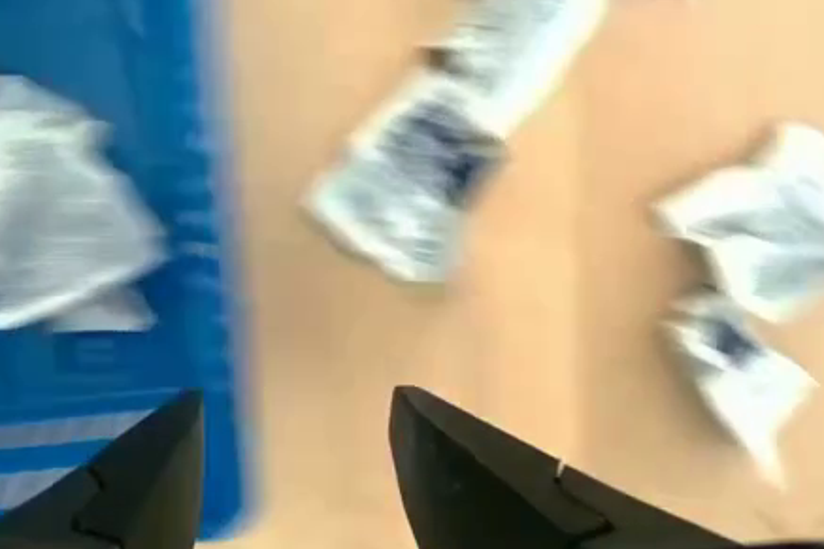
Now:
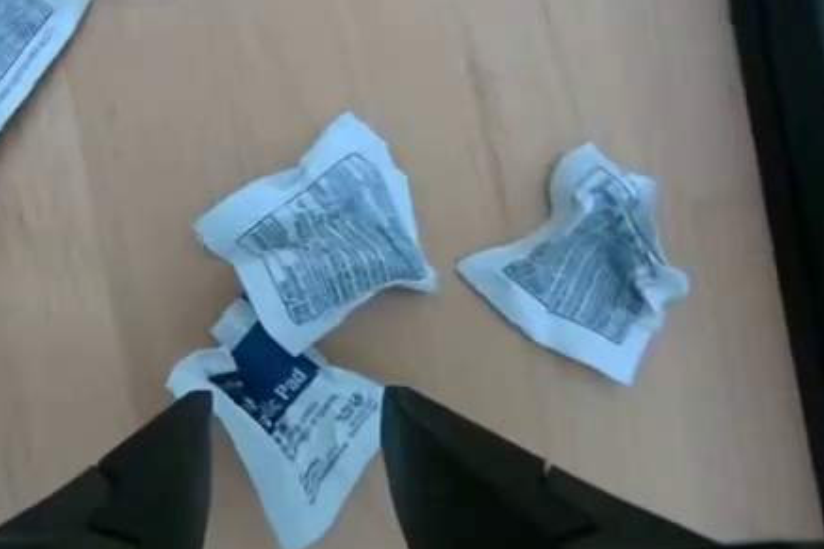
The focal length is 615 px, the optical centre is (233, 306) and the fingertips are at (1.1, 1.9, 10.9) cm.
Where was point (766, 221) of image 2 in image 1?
out of view
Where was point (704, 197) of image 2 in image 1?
out of view
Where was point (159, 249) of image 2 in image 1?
[625, 224]
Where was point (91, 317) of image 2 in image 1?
[563, 276]
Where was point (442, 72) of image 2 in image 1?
out of view
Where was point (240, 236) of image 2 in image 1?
[701, 219]
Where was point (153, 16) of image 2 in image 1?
[661, 18]
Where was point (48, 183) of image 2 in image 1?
[547, 159]
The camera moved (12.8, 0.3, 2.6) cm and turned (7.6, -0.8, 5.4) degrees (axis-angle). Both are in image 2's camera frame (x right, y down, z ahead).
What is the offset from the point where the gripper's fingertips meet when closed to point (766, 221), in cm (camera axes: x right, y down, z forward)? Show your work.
Same point in image 1: out of view, so can't triangulate
Depth by eye ≈ 14.5 cm
Right of the camera ≈ 12.8 cm
Down from the camera ≈ -2.0 cm
Offset = (right, down, depth) − fingertips = (12.8, -2.0, 14.5) − (1.1, 1.9, 10.9) = (11.7, -3.9, 3.6) cm
Is that point where the fingertips would close? no
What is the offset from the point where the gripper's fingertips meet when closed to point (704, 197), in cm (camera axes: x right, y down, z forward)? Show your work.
Same point in image 1: out of view, so can't triangulate
Depth by eye ≈ 14.5 cm
Right of the camera ≈ 11.3 cm
Down from the camera ≈ -2.6 cm
Offset = (right, down, depth) − fingertips = (11.3, -2.6, 14.5) − (1.1, 1.9, 10.9) = (10.2, -4.5, 3.6) cm
Is that point where the fingertips would close? no
